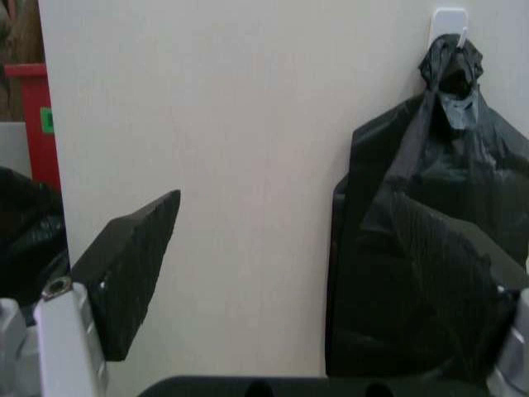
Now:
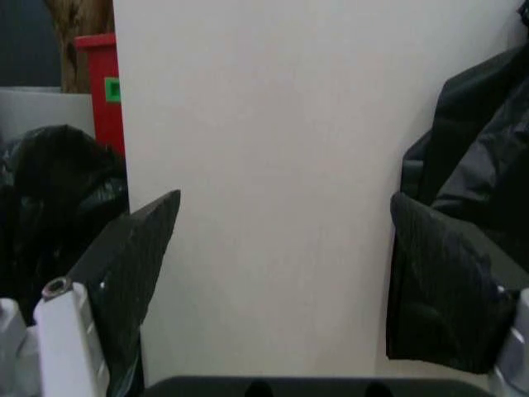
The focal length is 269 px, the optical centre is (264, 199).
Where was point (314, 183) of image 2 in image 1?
[251, 217]
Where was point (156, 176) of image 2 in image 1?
[95, 214]
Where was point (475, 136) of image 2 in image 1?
[383, 177]
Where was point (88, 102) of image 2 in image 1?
[22, 130]
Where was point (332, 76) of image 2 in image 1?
[264, 121]
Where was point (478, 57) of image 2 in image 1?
[385, 108]
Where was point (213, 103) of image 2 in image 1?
[152, 144]
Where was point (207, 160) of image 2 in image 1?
[148, 197]
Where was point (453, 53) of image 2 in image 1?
[365, 104]
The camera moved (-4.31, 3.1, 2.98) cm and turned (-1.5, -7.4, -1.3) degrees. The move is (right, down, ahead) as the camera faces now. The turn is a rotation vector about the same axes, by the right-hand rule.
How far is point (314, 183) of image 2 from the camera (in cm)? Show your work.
Same point in image 1: (251, 217)
Lens distortion: small
Without the rotation = (251, 217) rotated by (1.5, 7.4, 1.3) degrees = (285, 210)
Disparity in x = 285 - 314 = -29 px
Pixels from centre = 285 - 264 = 21 px
Depth = (focal length × move right - pixels from centre × move ahead) / disparity = (269 × (-4.31) - 21 × 2.98) / (-29) = (-1159.39 - 62.58) / (-29) = -1221.97 / (-29) = 42.1 cm
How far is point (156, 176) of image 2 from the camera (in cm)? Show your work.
Same point in image 1: (95, 214)
Lens distortion: small, but non-square pixels can throw off triangulation
Depth by eye ≈ 46.0 cm
